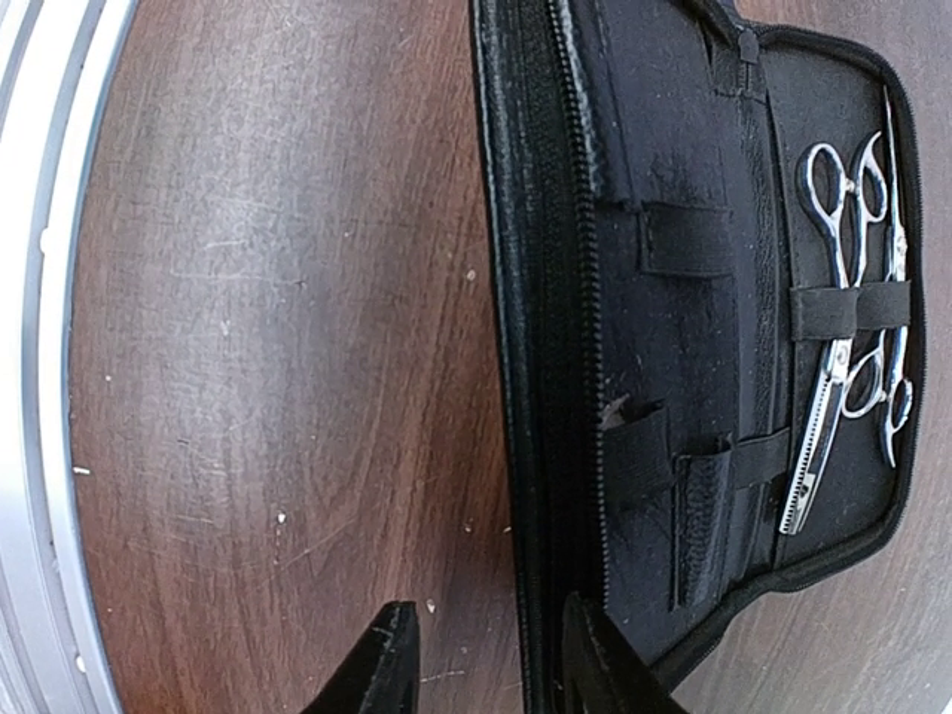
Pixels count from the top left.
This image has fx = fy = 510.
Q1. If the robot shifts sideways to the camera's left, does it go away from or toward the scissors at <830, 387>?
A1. Away from.

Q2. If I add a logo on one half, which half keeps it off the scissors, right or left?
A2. Left.

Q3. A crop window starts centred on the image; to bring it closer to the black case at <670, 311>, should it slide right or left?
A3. Right.

